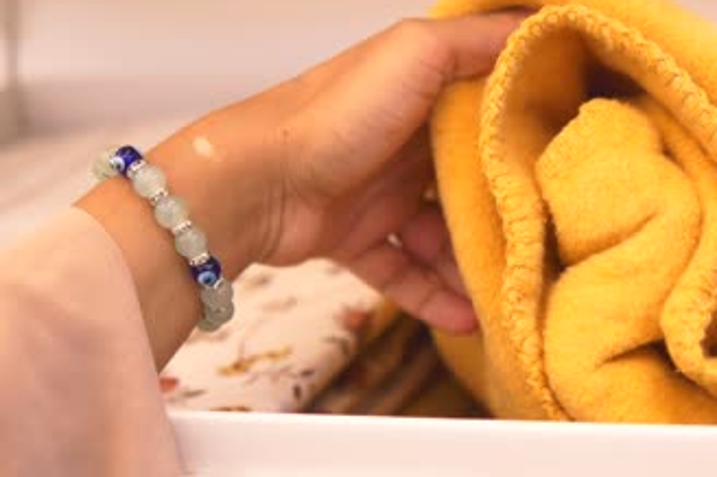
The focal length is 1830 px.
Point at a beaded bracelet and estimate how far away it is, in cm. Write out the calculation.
Location: (175, 226)
Edge pixels: (119, 149), (232, 316)
Apparent size = sqrt((232 - 119)^2 + (316 - 149)^2) = 202 px
Physical size: about 7.0 cm
Distance from the camera = focal length * physical size / apparent size = 1830 * 7.0 / 202 = 63.4 cm
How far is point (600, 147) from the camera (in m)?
0.600
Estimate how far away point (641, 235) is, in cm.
58.3
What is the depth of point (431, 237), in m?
0.759
